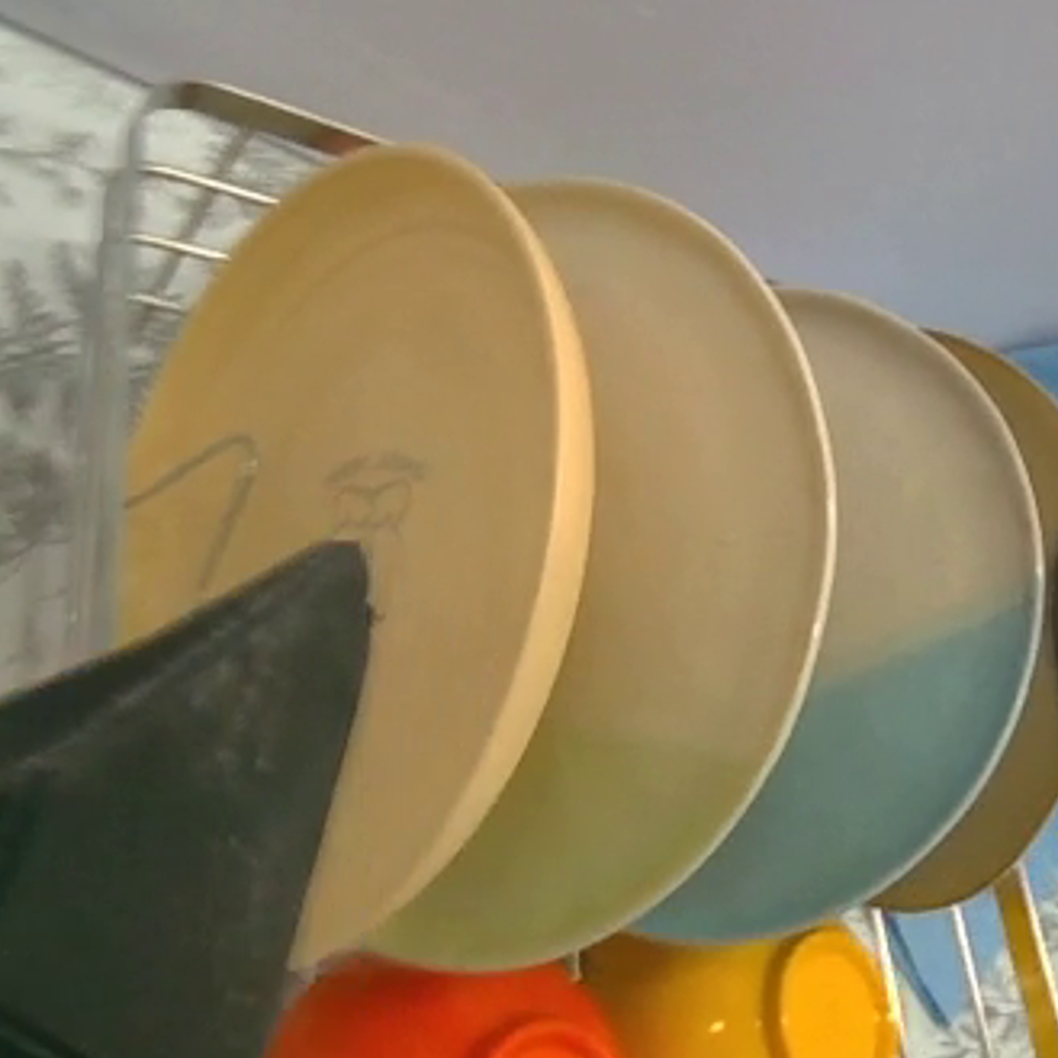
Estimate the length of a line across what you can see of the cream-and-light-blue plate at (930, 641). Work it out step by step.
Physical size: about 16.8 cm
Opposite edges: (808, 924), (936, 346)
Size in pixels = sqrt((936 - 808)^2 + (924 - 346)^2) = 592 px
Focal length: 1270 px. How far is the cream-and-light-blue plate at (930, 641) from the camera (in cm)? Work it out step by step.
Distance = focal length * physical size / size in pixels = 1270 * 16.8 / 592 = 36.0 cm
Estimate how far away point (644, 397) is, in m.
0.32
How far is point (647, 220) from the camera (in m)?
0.33
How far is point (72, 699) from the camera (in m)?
0.10
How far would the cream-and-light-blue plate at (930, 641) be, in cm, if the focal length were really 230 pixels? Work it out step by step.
Distance = focal length * physical size / size in pixels = 230 * 16.8 / 592 = 6.5 cm
